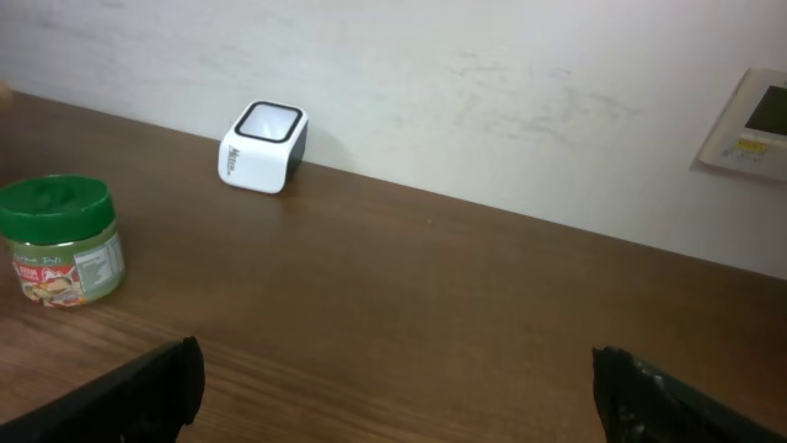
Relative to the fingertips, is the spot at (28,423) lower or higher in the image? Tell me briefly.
The spot at (28,423) is lower in the image.
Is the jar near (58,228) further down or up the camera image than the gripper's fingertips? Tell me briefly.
The jar near (58,228) is further up in the camera image.
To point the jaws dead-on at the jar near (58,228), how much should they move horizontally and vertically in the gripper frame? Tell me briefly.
Move 23.1 centimeters to the left and 4.8 centimeters down.
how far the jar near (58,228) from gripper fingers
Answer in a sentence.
Distance from the claw tips to the jar near (58,228) is estimated at 29.3 centimeters.
